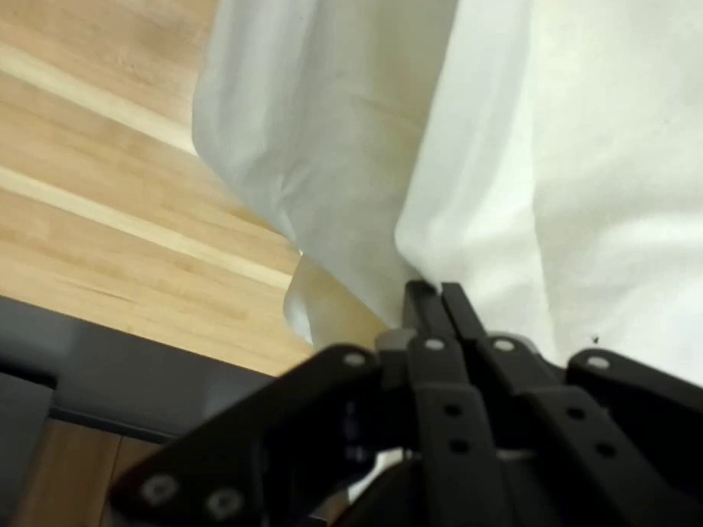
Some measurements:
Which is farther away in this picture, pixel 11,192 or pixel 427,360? pixel 11,192
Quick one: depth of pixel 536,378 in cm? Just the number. 11.5
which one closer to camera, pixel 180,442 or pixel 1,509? pixel 180,442
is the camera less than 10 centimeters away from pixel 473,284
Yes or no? no
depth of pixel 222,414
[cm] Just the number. 9.9
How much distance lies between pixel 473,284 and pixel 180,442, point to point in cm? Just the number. 9.9
